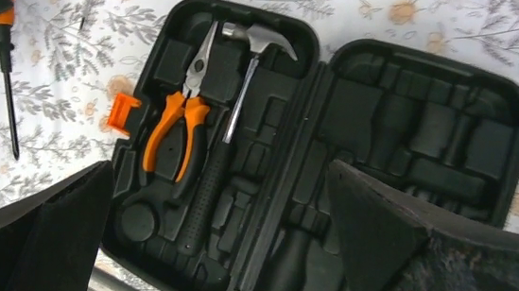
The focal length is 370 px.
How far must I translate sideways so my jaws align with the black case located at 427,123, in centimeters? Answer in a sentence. Seen from the wrist camera, the black case located at 427,123 is offset from the fingertips by 15.5 centimeters to the right.
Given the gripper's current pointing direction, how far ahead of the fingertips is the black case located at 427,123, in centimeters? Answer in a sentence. The forward offset of the black case located at 427,123 from the gripper's fingertips along the gripper's pointing direction is 9.4 centimeters.
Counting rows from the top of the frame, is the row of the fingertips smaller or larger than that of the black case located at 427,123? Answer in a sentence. The row number is larger for the fingertips.
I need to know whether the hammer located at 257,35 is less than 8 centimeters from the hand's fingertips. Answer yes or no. no
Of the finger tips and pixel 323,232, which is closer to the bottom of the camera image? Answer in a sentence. Pixel 323,232 is nearer the bottom of the camera image than the finger tips.
